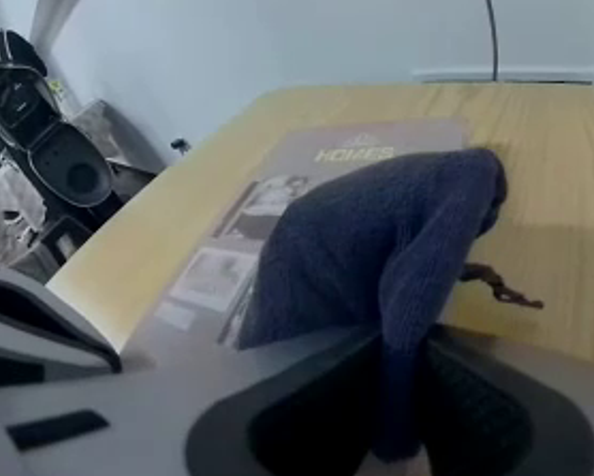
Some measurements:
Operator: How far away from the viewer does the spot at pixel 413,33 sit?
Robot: I'd estimate 436 millimeters.
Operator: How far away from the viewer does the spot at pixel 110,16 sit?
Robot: I'd estimate 1320 millimeters.
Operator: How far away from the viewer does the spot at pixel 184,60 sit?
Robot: I'd estimate 1168 millimeters.
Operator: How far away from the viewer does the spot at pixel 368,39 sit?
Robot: I'd estimate 500 millimeters.
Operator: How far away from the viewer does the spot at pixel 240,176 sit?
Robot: I'd estimate 358 millimeters.
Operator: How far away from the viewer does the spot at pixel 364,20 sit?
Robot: I'd estimate 475 millimeters.
